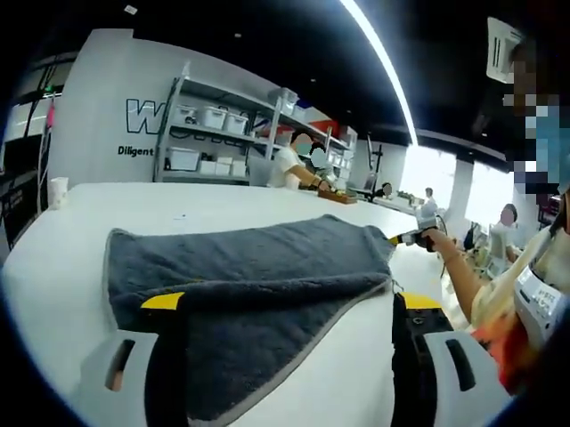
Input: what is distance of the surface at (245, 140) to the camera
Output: 2.95m.
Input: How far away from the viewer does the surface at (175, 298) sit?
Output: 0.09m.
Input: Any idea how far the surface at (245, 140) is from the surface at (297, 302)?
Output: 3.13m.
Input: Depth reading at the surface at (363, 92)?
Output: 3.07m.
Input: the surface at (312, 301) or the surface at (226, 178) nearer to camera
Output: The surface at (312, 301).
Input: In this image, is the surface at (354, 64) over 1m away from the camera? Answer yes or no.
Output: Yes.
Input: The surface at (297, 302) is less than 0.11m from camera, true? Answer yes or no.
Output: No.
